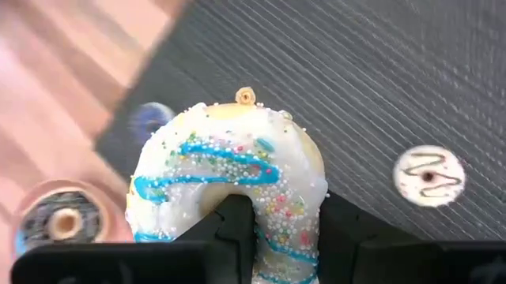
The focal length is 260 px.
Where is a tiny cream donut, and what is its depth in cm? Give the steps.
Location: (429, 176)
Endpoints: (429, 145), (429, 206)
Size in pixels = 206 - 145 = 61 px
Physical size ~ 5.0 cm
Depth = focal length * physical size / size in pixels = 260 * 5.0 / 61 = 21.3 cm
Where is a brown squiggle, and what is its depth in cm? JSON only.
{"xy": [439, 157], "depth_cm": 20.3}
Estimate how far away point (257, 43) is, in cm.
24.2
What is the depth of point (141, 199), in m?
0.090
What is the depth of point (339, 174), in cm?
22.8
